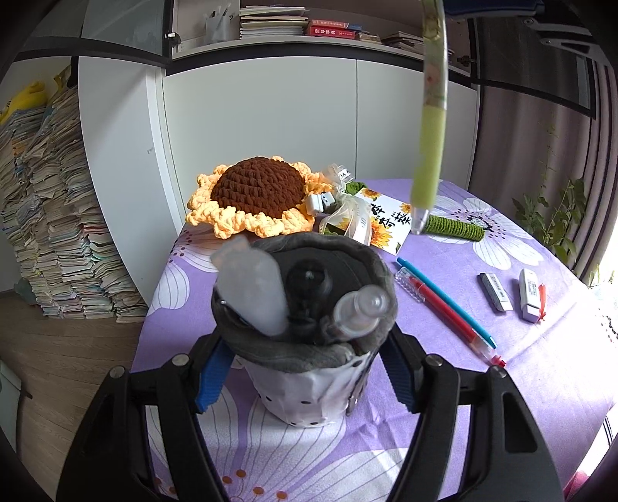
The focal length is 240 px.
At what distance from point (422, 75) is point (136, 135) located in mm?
837

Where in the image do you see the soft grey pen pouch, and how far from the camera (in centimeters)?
[309,348], 7.1 centimeters

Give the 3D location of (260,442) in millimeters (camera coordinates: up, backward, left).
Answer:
(-117, -108, 31)

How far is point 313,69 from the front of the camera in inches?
19.06

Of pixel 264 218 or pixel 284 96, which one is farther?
pixel 284 96

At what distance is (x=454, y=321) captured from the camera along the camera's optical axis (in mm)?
174

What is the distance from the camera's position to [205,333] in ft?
0.588

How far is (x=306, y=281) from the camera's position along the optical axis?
0.263 feet

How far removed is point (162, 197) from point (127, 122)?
0.759 feet

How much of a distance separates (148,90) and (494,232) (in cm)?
78.2

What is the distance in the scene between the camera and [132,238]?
21.81 inches

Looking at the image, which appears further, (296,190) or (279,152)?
(279,152)

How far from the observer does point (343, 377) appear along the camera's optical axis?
78mm

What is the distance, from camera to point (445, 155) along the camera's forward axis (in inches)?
28.18

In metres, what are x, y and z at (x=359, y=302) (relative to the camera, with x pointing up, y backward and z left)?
(-0.016, -0.073, -0.016)

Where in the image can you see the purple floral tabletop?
(541, 386)

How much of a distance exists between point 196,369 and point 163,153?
640 millimetres

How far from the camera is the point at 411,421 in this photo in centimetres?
11.4

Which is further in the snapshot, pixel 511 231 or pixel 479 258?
pixel 511 231
